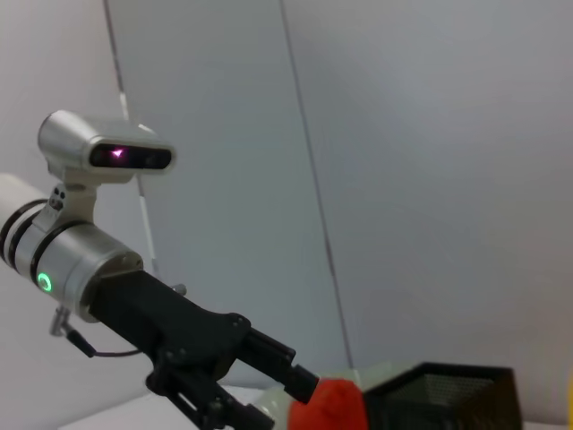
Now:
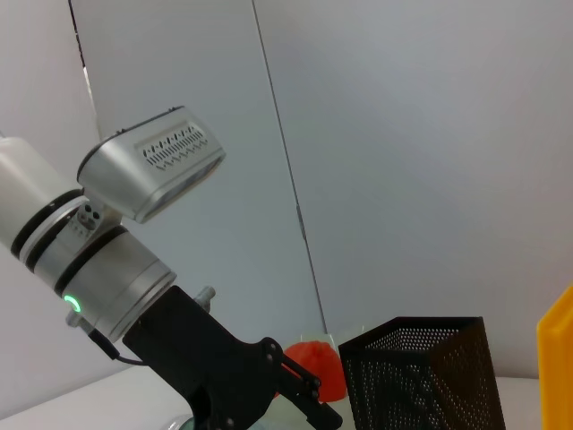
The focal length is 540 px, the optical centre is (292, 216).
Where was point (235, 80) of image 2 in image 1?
[266, 109]
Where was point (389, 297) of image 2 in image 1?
[417, 334]
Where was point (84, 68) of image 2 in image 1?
[121, 93]
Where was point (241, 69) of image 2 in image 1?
[272, 99]
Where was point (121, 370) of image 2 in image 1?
[145, 394]
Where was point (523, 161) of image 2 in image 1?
[558, 201]
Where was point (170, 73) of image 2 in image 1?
[203, 101]
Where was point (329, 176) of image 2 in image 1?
[358, 208]
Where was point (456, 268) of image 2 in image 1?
[487, 307]
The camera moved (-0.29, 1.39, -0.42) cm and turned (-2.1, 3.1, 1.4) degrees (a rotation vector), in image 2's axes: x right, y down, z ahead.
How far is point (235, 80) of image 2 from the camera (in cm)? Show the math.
Match in image 1: (266, 109)
Lens distortion: small
With the camera's turn undone = (266, 109) rotated by (2.1, -3.1, -1.4) degrees = (233, 89)
Shift in y = 89 - 80 = 9 px, too small to triangulate
Depth by eye ≈ 74.3 cm
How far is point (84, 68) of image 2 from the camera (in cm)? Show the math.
Match in image 1: (121, 93)
Lens distortion: small
With the camera's turn undone = (121, 93) rotated by (2.1, -3.1, -1.4) degrees = (83, 74)
Shift in y = 74 - 68 = 6 px, too small to triangulate
Depth by eye ≈ 97.9 cm
